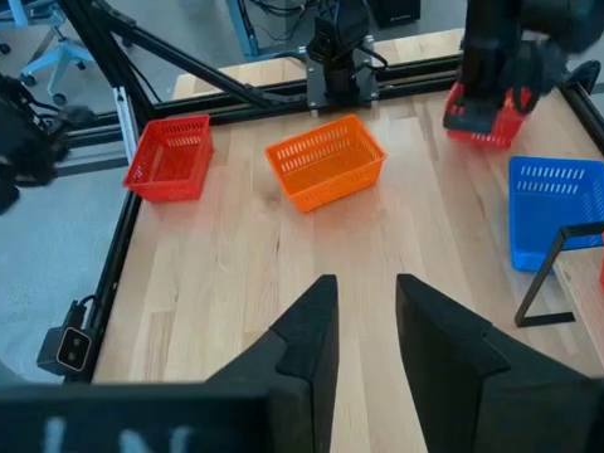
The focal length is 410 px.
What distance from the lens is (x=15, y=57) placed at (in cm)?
324.2

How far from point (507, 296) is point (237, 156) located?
48.2 cm

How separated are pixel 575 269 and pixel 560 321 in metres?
0.16

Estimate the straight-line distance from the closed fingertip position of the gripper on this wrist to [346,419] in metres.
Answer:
0.37

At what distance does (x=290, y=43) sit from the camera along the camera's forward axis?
243.8cm

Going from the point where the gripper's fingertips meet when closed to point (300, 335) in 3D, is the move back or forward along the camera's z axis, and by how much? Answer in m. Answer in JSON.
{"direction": "back", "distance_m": 0.039}

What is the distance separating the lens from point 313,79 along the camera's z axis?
2.538ft

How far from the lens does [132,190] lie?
667mm

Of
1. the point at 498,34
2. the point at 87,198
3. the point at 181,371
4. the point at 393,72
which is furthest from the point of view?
the point at 87,198

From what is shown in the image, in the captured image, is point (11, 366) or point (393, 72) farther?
point (11, 366)

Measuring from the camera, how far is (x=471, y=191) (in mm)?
570

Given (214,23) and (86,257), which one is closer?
(86,257)

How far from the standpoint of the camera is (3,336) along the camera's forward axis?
5.348ft

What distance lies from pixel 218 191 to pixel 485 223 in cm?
41.2

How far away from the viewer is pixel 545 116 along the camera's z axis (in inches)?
24.72

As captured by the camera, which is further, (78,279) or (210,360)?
(78,279)

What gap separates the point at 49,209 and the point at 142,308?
1.80 metres

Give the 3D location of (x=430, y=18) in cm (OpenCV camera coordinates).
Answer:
(82.4, -132.9, 252.2)

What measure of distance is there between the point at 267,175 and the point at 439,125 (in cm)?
29.9

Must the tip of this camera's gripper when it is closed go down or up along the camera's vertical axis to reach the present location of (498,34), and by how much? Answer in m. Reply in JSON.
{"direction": "up", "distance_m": 0.224}

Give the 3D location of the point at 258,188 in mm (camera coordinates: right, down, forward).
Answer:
(-68, -62, 660)

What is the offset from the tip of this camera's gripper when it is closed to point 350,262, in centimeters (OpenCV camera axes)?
(4.8, 3.0, 43.2)

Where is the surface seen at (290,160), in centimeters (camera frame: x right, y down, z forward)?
(-1.8, -10.6, 65.4)

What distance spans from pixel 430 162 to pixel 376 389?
1.152 ft

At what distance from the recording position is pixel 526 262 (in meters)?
0.46

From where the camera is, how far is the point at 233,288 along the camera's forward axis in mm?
555

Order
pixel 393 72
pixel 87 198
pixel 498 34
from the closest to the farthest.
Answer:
pixel 498 34 → pixel 393 72 → pixel 87 198
